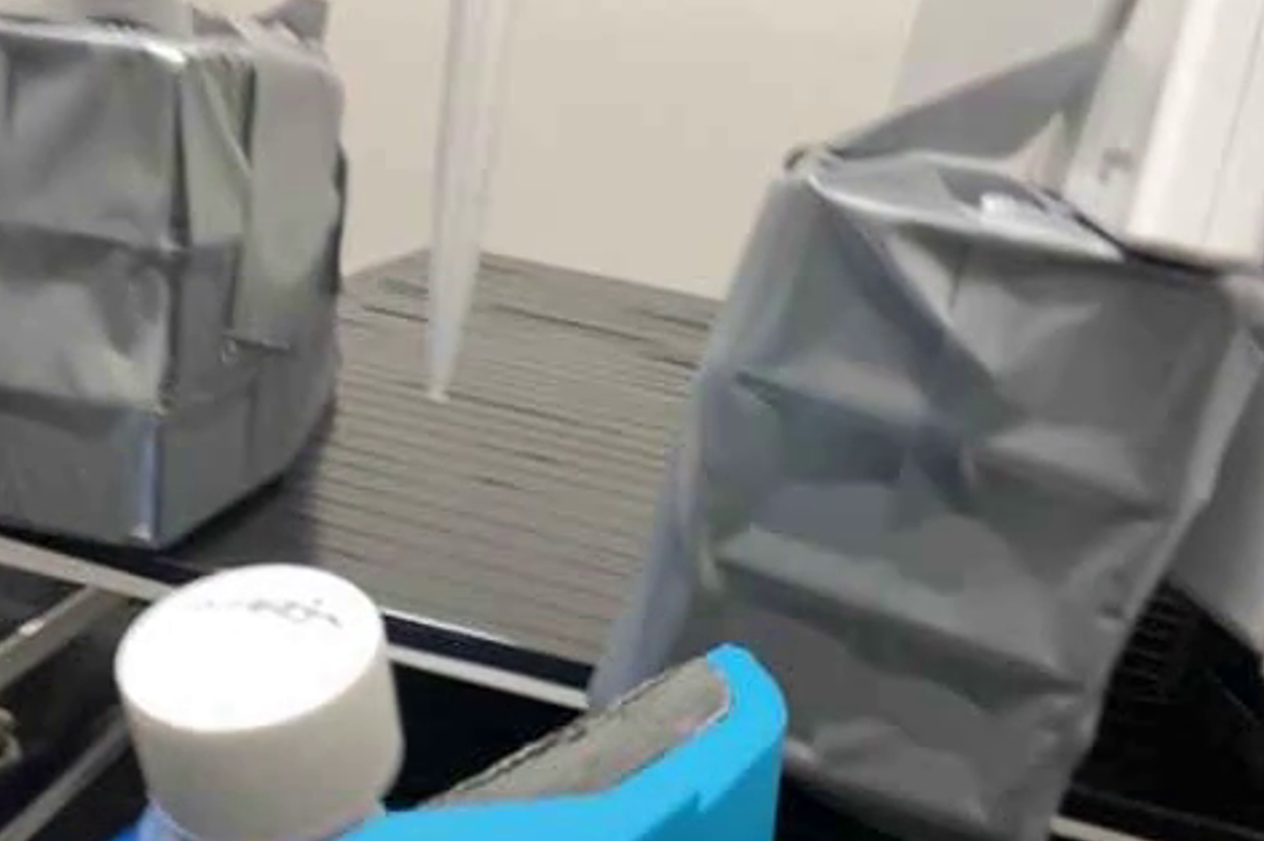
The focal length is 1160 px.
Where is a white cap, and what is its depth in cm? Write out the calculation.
Pixel: (253, 678)
Endpoints: (135, 742), (389, 678)
Span in the image = sqrt((389 - 135)**2 + (742 - 678)**2) = 262 px
True span ~ 3.7 cm
Depth = focal length * true span / span in the image = 1160 * 3.7 / 262 = 16.4 cm
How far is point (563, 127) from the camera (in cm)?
71.6
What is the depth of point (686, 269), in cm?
72.3
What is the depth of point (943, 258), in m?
0.194
